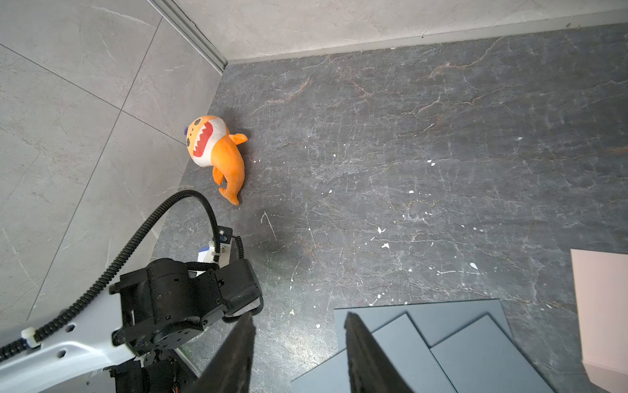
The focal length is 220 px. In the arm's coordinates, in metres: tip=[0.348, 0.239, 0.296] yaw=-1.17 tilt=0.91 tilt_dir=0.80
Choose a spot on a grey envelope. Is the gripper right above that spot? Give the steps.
Grey envelope: pixel (442, 347)
Where the gripper would land: (387, 294)
Error right in the image ~ 0.061 m
Error up in the image ~ -0.057 m
Image right, in the arm's axes = (cos(yaw), sin(yaw)) = (cos(-1.17), sin(-1.17)) = (0.390, -0.921)
Image up, in the arm's axes = (-sin(yaw), cos(yaw)) = (0.921, 0.390)
Move = error right * image right + error up * image up = 0.061 * (0.390, -0.921) + (-0.057) * (0.921, 0.390) = (-0.029, -0.078) m
Goal = tip + move = (0.348, 0.239) + (-0.029, -0.078) = (0.319, 0.161) m
Length of the move = sqrt((-0.029)**2 + (-0.078)**2) = 0.083 m
Lined up (within 0.02 m)? 0.083 >= 0.02, so no
